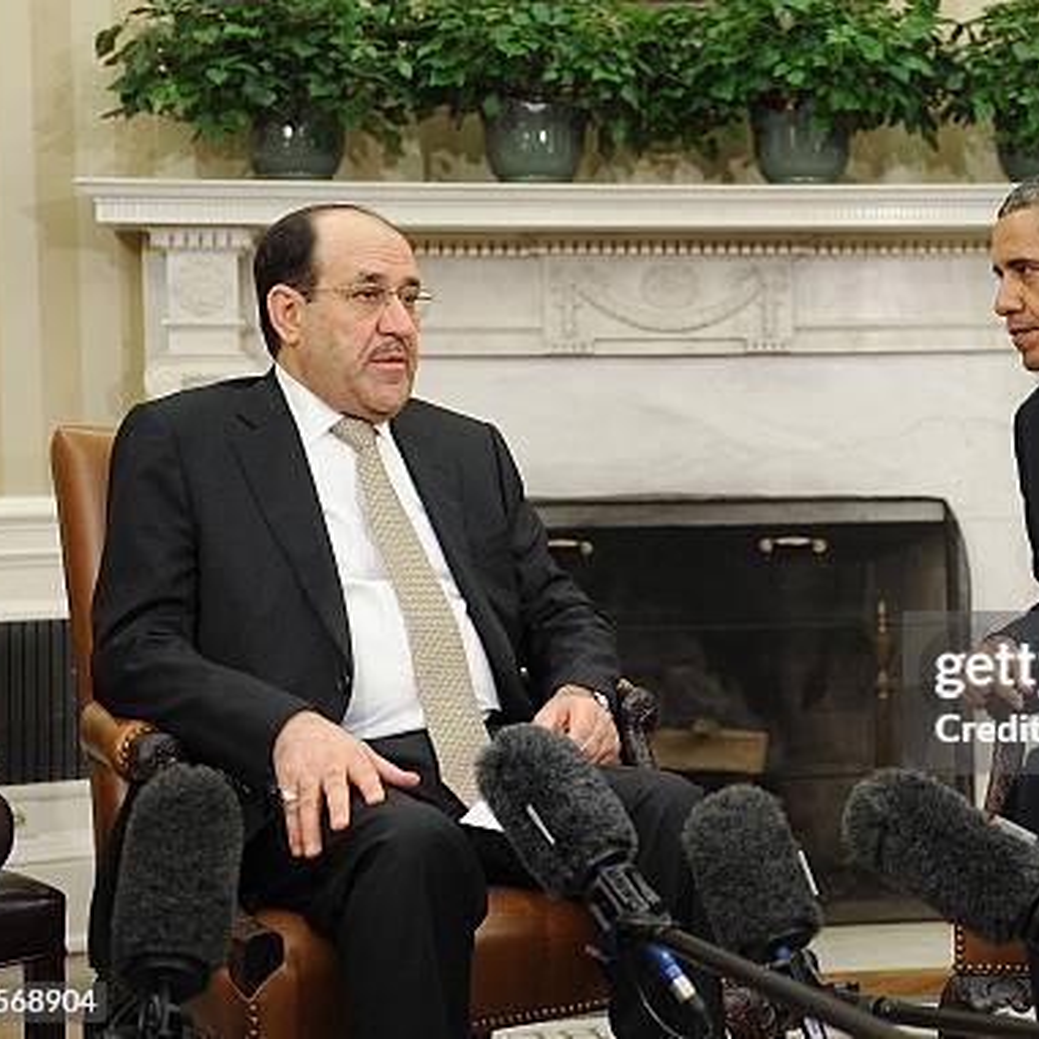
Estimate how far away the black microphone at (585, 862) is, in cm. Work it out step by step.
Opposite edges: (508, 727), (696, 1038)
Real span across the line of sight: about 24.8 cm
Span in the image = sqrt((696 - 508)^2 + (1038 - 727)^2) = 363 px
Focal length: about 2230 px
Depth = focal length * real span / span in the image = 2230 * 24.8 / 363 = 152.4 cm
